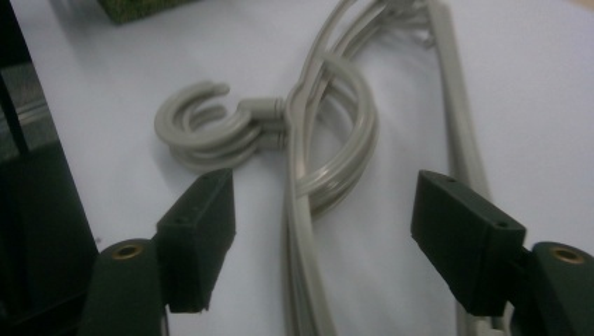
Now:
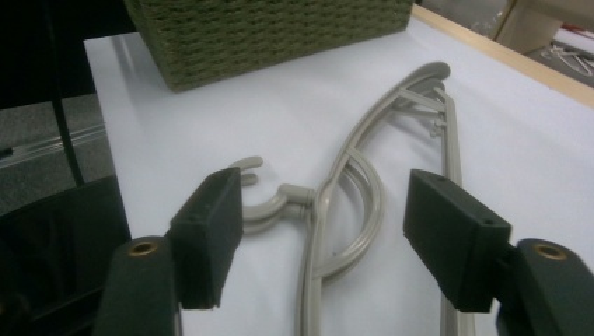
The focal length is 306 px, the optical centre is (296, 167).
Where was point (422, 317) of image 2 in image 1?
hidden
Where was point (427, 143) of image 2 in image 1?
[419, 57]
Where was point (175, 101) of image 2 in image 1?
[121, 35]
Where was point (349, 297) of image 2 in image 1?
[344, 230]
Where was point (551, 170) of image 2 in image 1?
[557, 78]
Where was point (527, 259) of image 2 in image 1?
on the gripper
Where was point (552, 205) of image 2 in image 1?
[561, 113]
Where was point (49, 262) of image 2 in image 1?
out of view
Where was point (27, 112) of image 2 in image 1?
out of view
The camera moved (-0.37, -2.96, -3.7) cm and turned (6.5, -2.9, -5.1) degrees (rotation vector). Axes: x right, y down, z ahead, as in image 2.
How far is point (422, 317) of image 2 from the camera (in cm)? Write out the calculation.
In image 1: hidden, so can't triangulate
Estimated depth ≈ 20.2 cm
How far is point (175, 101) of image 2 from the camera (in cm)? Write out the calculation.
In image 1: (121, 35)
Lens distortion: small
Corrected for the turn = (121, 35) rotated by (-6.5, 2.9, 5.1) degrees = (158, 64)
Shift in y = 64 − 101 = -37 px
Pixels from centre = 64 − 167 = -103 px
Depth = (focal length × move down − pixels from centre × move ahead) / shift = (306 × (-2.96) − (-103) × (-3.7)) / (-37) = (-905.76 − 381.1) / (-37) = -1286.86 / (-37) = 34.8 cm
